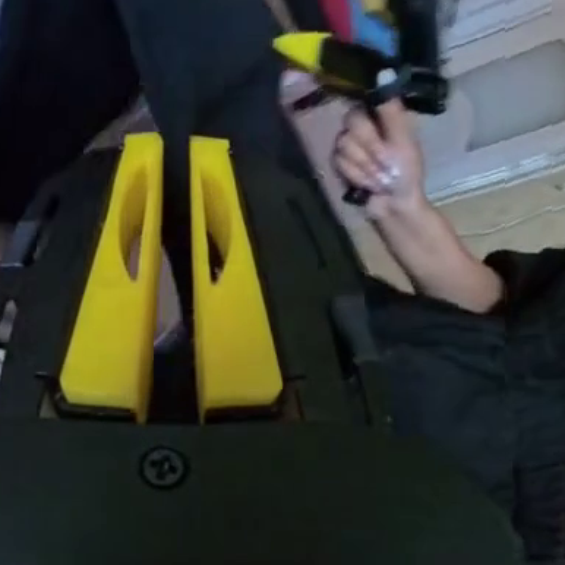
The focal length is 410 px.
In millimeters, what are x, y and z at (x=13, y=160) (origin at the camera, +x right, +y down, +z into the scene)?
(-173, -71, 220)

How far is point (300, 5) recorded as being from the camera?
68.4 cm

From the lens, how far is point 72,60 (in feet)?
0.655

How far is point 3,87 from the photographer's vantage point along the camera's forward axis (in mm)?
169

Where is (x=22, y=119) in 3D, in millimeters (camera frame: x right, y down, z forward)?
(-155, -91, 199)

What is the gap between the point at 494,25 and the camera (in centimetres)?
196.2

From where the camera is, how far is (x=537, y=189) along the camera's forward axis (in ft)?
5.122

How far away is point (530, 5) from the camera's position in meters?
1.855

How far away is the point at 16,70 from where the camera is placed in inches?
6.68

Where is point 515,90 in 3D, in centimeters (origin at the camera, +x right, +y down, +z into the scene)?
(145.4, -100.2, 212.1)

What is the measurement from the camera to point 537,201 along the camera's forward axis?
1.459m

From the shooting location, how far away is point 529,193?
5.112ft
